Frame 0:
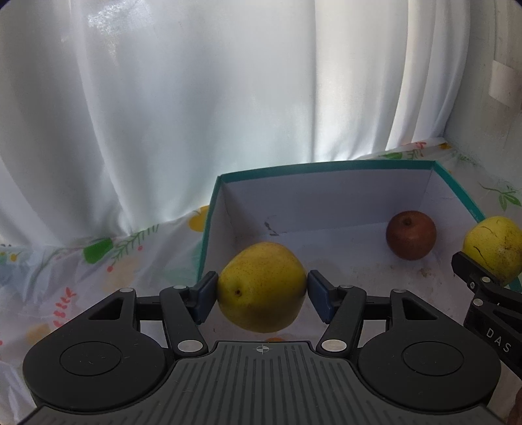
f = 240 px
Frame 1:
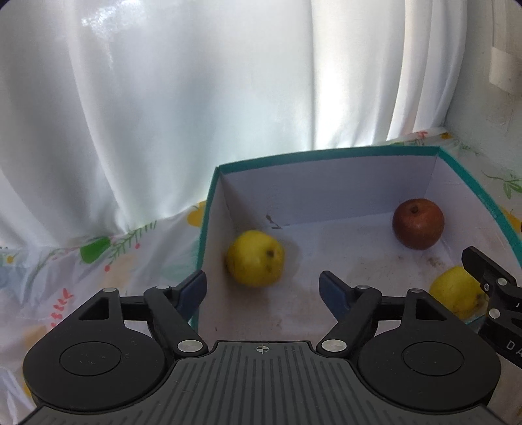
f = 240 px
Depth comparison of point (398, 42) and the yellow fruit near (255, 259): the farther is point (398, 42).
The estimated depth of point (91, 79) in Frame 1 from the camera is 7.2 inches.
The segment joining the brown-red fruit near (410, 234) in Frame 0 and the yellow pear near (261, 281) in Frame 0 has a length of 8.8 inches.
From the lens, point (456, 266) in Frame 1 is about 7.3 inches away.
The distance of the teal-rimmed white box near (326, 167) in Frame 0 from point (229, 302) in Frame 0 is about 7.9 inches.
